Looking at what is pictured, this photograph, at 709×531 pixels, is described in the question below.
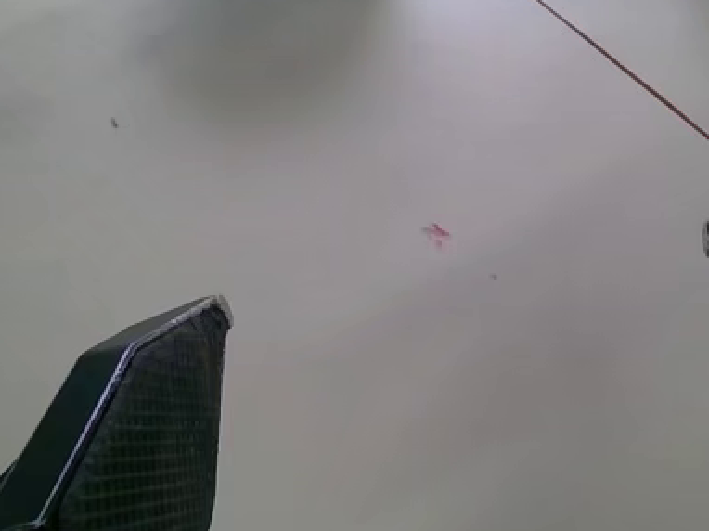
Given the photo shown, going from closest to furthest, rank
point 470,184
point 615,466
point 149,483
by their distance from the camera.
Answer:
1. point 149,483
2. point 615,466
3. point 470,184

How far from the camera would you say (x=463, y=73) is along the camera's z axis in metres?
0.352

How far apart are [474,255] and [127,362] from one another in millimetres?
227

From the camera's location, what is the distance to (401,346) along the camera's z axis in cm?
26.8

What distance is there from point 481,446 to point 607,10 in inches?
9.91

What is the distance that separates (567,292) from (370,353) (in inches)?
3.21

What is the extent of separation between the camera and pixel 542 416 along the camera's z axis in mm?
252

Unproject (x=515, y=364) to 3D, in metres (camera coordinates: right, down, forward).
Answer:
(0.058, 0.036, 0.263)

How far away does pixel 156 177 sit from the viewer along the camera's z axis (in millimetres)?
336

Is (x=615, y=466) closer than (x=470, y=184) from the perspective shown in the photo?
Yes

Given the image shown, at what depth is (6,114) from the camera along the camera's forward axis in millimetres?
373

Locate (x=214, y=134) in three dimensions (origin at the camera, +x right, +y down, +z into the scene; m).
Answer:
(-0.065, -0.061, 0.345)

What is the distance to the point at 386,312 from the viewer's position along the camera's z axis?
276mm

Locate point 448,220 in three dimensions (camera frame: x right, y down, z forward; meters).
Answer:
(0.039, -0.019, 0.303)

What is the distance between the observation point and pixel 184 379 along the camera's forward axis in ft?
0.291

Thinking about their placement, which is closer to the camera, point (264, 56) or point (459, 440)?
point (459, 440)

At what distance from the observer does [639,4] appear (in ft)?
1.236

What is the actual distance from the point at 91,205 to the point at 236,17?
135mm

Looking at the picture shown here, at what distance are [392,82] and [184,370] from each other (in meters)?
0.281

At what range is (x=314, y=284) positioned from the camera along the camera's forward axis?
285 mm

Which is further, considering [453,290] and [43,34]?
[43,34]

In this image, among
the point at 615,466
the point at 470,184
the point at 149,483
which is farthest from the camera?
the point at 470,184

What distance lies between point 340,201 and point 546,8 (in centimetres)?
17.1
